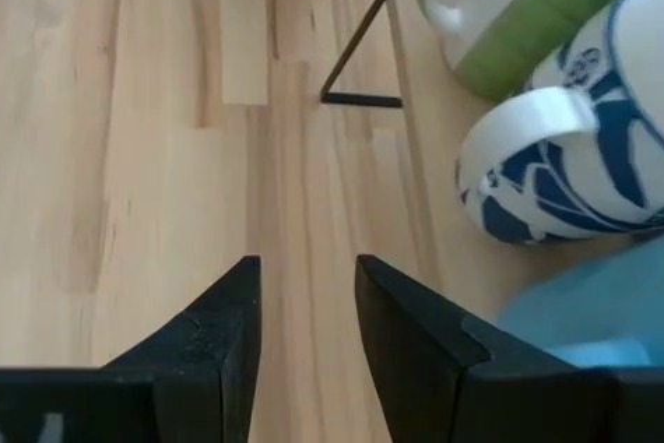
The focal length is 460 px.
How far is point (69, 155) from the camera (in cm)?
35.9
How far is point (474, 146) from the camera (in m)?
0.172
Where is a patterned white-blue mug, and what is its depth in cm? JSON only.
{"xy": [589, 162], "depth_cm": 15.7}
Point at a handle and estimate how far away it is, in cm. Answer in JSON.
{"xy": [545, 113], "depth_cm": 14.7}
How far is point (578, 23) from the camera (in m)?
0.188
